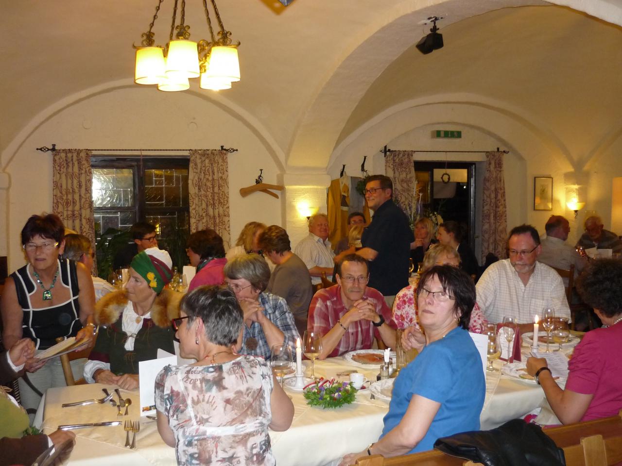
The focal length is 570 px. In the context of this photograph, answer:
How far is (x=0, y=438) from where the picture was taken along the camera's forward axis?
2.00 m

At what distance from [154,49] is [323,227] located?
4042 millimetres

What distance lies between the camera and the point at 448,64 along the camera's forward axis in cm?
741

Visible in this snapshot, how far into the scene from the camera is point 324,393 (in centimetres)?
248

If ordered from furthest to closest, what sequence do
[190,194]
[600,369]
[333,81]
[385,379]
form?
[190,194] > [333,81] > [385,379] > [600,369]

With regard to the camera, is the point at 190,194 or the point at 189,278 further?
the point at 190,194

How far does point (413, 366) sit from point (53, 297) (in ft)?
8.04

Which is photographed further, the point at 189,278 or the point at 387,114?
the point at 387,114

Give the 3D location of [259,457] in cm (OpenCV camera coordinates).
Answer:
(-17, 74, 187)

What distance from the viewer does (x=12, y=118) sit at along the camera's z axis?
22.9 ft

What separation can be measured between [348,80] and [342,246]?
2.57 m

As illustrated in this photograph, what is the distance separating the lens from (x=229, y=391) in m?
1.83

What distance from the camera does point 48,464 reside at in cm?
176

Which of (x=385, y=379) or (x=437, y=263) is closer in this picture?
(x=385, y=379)

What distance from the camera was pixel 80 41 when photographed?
5.79 meters

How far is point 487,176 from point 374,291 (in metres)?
6.73

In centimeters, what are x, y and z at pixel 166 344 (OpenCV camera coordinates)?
(-77, 59, 304)

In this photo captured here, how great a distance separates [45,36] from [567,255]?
5968 millimetres

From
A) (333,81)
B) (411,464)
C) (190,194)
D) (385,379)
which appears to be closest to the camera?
(411,464)

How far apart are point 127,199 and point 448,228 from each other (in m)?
4.81

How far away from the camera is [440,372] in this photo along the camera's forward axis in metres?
1.96

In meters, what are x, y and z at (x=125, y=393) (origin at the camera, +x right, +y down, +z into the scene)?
(-0.87, 0.75, 2.69)

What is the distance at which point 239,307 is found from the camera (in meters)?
2.06
